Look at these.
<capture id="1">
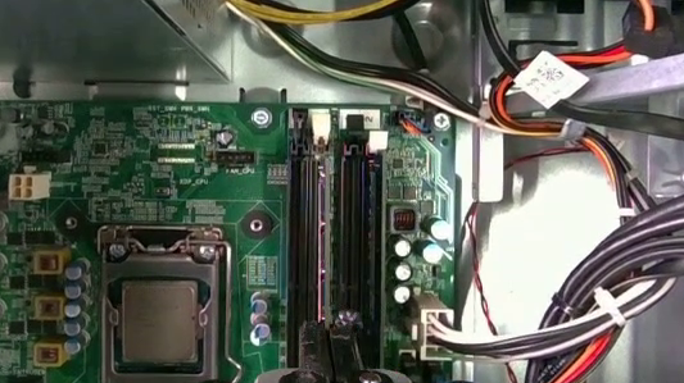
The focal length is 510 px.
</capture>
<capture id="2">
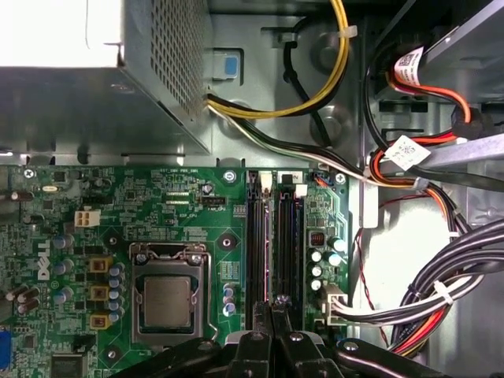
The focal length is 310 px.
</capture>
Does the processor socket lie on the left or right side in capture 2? left
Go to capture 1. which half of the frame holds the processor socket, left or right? left
